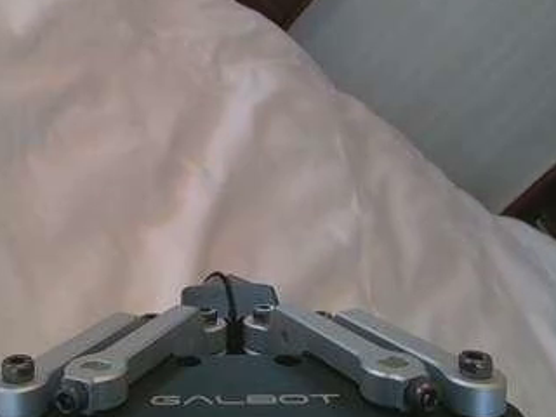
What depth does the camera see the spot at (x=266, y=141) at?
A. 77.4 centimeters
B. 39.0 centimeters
A. 77.4 centimeters
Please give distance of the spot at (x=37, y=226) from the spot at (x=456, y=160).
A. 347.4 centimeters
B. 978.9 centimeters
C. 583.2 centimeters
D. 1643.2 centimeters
A. 347.4 centimeters
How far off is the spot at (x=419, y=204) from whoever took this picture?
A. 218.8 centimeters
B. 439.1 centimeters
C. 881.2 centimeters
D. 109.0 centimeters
D. 109.0 centimeters
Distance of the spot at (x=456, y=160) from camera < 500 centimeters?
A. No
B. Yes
B. Yes
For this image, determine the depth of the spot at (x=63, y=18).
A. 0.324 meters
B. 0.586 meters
B. 0.586 meters
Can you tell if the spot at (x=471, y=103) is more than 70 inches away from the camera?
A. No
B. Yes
B. Yes
